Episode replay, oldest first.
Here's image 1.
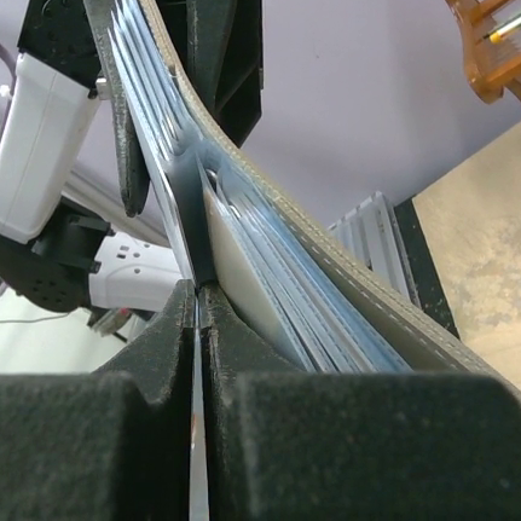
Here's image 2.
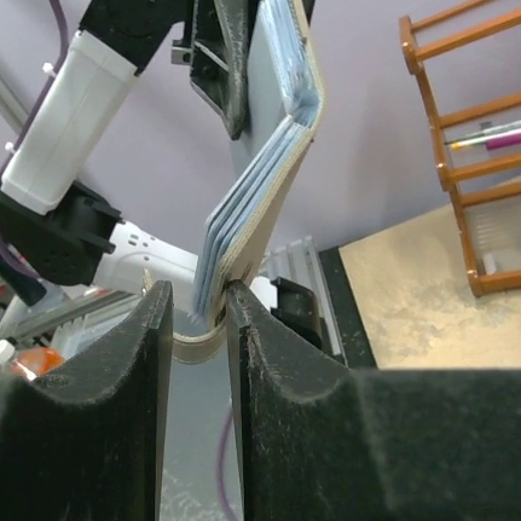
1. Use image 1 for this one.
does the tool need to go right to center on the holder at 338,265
yep
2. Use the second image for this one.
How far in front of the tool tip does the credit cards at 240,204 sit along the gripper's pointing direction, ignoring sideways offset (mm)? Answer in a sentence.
I'd say 21 millimetres.
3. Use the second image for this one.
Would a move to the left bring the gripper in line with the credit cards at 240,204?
nope
